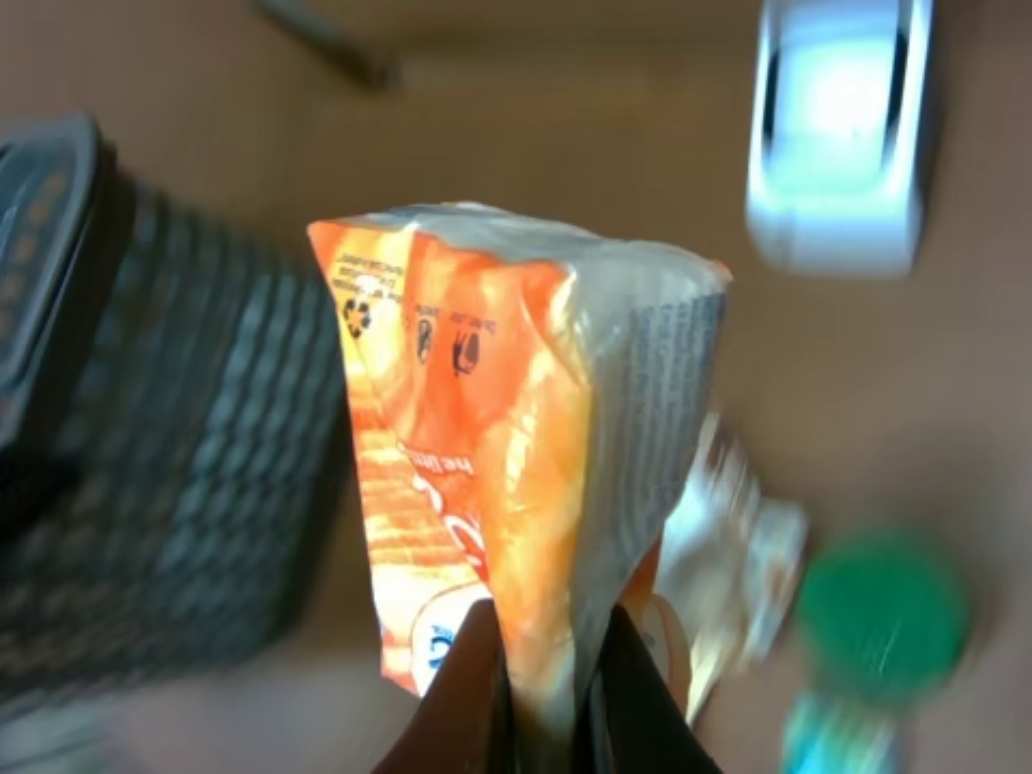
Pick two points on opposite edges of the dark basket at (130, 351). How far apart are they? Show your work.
Real size ≈ 36.5 cm
Edge pixels: (118, 166), (118, 689)
Size in the image = 689 - 166 = 523 px
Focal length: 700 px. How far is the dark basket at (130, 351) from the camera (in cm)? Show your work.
Depth = focal length · real size / size in the image = 700 · 36.5 / 523 = 48.9 cm
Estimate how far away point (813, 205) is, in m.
0.38
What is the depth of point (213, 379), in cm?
51.3
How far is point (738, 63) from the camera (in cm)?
49.6
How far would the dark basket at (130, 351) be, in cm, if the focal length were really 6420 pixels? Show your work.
Depth = focal length · real size / size in the image = 6420 · 36.5 / 523 = 448.0 cm
